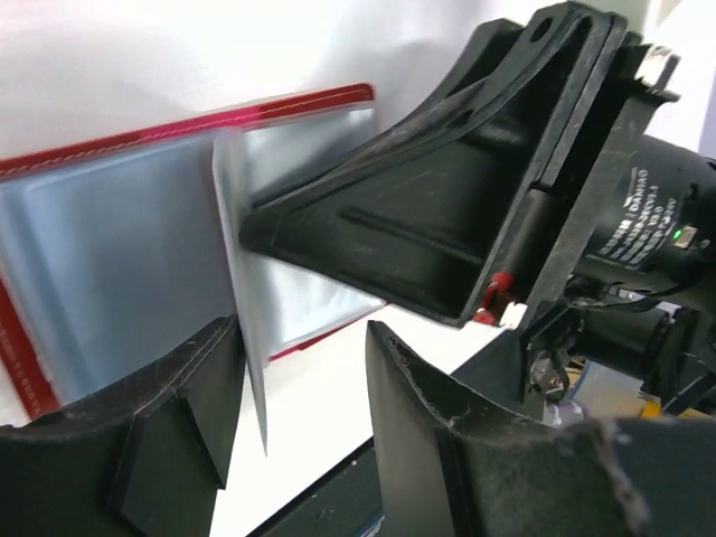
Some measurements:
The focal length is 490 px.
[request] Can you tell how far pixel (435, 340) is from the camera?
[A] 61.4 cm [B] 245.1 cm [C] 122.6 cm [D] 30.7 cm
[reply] D
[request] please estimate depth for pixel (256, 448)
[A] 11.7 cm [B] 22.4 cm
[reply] B
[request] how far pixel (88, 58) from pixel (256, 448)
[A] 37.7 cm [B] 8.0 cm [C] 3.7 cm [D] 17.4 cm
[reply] D
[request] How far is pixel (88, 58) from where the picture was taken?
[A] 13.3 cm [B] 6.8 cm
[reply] A
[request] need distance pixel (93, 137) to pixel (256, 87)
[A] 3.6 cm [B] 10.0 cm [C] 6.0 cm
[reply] C
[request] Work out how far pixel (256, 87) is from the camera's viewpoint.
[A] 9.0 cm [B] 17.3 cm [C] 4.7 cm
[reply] B
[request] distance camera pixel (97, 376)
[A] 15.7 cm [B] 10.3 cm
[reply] A
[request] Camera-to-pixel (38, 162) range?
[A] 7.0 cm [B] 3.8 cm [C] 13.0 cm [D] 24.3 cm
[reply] C
